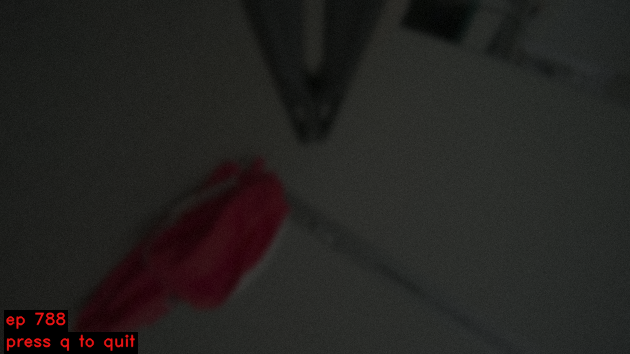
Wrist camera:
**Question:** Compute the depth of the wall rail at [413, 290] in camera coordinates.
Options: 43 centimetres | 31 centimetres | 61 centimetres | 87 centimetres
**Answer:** 61 centimetres

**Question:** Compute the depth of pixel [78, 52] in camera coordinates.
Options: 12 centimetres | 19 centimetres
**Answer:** 12 centimetres

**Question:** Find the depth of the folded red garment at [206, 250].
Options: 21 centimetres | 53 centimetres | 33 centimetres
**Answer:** 21 centimetres

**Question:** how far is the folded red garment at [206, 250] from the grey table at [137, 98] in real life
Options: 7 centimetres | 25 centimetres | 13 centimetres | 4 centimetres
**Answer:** 13 centimetres

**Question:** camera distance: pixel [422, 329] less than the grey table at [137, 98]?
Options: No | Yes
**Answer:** No

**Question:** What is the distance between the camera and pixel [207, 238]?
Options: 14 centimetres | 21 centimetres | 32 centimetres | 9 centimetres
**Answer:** 21 centimetres

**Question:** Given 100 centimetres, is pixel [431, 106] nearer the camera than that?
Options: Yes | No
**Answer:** Yes

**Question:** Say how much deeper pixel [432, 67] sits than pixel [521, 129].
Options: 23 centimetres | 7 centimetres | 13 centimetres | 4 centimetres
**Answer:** 13 centimetres

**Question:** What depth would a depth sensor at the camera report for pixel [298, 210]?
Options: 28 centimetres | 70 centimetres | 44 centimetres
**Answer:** 70 centimetres

